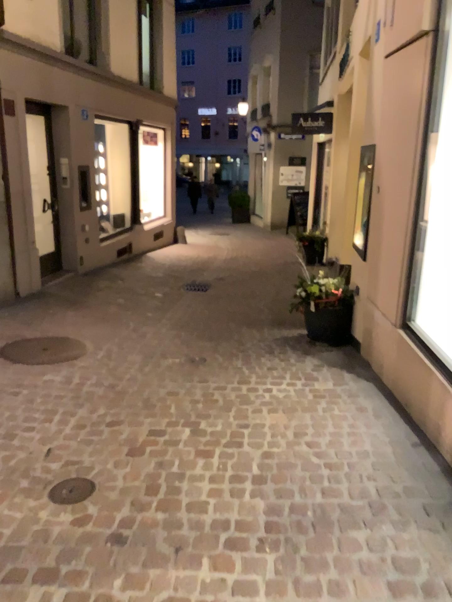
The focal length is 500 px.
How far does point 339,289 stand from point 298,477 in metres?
2.27

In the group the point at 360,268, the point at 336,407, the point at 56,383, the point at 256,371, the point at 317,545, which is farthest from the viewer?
the point at 360,268

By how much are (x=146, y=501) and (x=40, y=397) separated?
4.53 feet

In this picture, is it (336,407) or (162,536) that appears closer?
(162,536)

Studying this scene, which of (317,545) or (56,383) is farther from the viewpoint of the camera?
(56,383)

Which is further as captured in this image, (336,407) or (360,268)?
(360,268)

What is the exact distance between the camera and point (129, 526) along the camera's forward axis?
2.02 m

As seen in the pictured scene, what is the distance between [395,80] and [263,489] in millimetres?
2709

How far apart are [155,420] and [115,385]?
2.09 ft

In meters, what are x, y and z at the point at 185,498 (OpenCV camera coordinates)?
(-0.17, 0.89, 2.19)

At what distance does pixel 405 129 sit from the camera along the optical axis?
3285mm

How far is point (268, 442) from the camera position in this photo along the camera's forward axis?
2650mm

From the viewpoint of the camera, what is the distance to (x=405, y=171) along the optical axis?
10.7 feet

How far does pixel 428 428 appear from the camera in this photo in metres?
2.61

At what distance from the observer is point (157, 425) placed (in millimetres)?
2869

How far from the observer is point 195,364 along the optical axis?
388cm

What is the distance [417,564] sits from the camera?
5.79 ft

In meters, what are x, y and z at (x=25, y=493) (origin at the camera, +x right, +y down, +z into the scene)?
(-0.88, 0.89, 2.24)

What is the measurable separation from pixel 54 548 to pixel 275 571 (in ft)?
2.73

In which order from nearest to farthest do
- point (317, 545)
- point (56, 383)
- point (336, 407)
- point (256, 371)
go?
point (317, 545) → point (336, 407) → point (56, 383) → point (256, 371)

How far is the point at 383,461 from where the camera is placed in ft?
7.91

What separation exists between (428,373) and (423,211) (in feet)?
3.08

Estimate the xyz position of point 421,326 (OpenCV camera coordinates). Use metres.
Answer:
(1.25, 0.21, 3.22)
